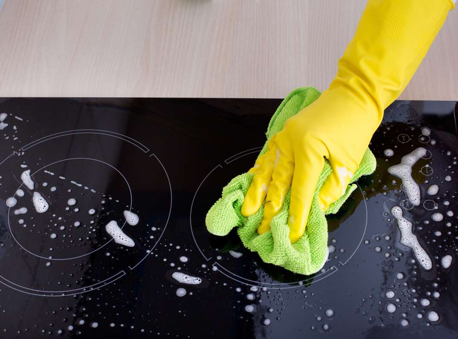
est. distance the green microfiber cloth at [279, 230] to the white foam blob at [410, 239] (millimeters) = 154
distance camera to the green microfiber cloth at [279, 230] (millimeters) = 690
the white foam blob at [410, 239] camera range (millimeters) = 731
the spot at pixel [384, 157] depth estimate (millimeters) = 789
